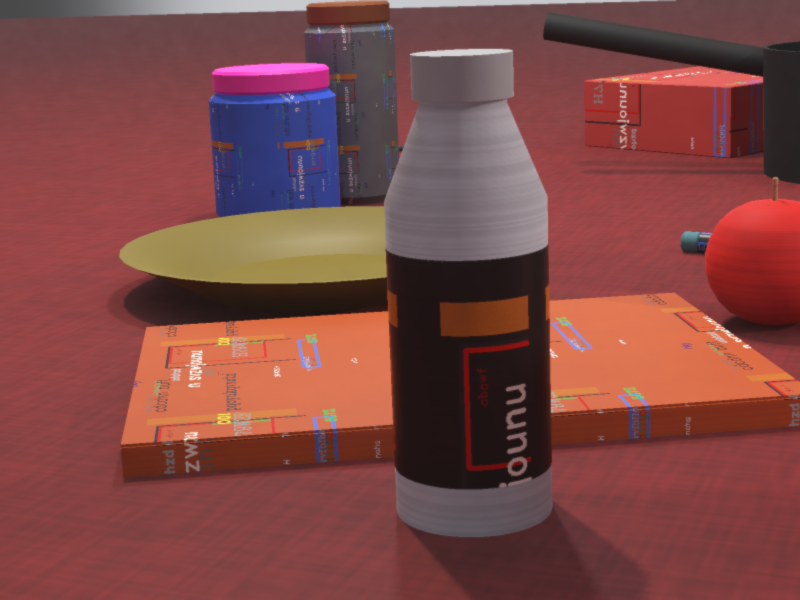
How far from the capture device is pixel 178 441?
491 millimetres

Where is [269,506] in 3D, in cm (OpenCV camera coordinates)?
(-4.2, 6.6, 45.9)

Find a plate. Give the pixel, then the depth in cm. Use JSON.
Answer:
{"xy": [274, 259], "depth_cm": 82.9}

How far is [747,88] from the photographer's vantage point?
3.908 ft

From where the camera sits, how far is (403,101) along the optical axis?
5.890 ft

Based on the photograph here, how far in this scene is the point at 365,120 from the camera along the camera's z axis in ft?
3.333

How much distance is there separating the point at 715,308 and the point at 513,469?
29.4 cm

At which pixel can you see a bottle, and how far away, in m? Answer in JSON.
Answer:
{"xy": [468, 306], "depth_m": 0.412}

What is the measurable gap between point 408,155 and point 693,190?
65.4cm

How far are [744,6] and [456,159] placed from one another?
4.227 m

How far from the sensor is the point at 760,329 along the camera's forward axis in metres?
0.650

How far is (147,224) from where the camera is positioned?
98.5cm

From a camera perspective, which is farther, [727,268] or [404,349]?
[727,268]

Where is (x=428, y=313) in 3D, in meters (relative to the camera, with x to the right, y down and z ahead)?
(0.008, 0.004, 0.416)

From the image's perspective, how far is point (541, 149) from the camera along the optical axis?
1.292m

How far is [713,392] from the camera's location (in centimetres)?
52.1

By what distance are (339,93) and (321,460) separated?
1.808 feet

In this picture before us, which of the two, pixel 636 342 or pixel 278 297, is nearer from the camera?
pixel 636 342

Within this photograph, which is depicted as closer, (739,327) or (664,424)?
(664,424)
